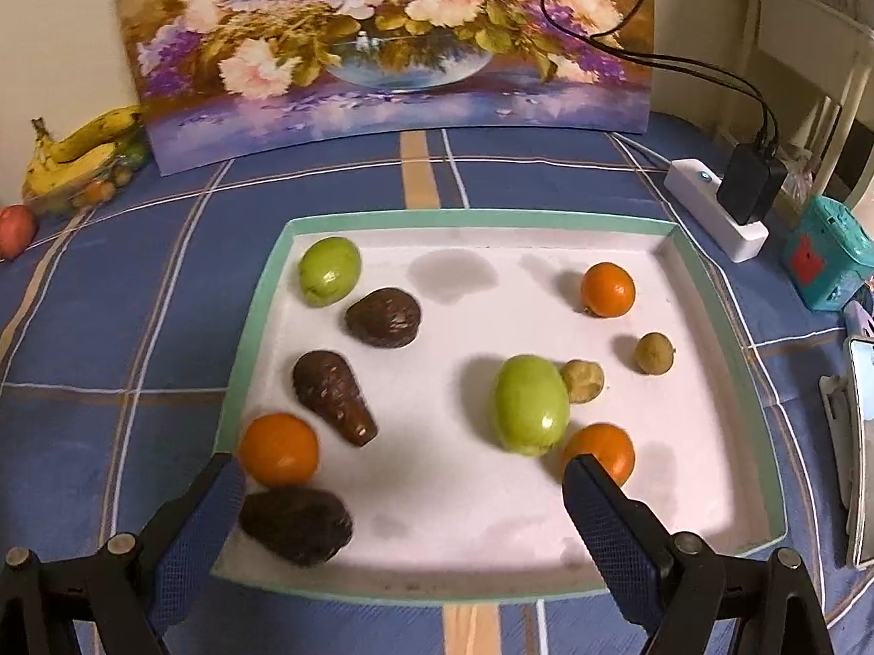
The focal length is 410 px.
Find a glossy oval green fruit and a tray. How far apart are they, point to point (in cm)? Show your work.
Glossy oval green fruit: pixel (531, 404), depth: about 17.5 cm
Tray: pixel (456, 516), depth: about 18.4 cm
Difference across the image: about 6.4 cm
Depth difference = 18.4 - 17.5 = 0.9 cm
Straight-line distance = sqrt(difference across the image^2 + depth difference^2) = sqrt(6.4^2 + 0.9^2) = 6.5 cm
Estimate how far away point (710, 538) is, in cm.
15.7
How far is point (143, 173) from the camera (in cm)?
43.0
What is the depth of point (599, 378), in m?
0.199
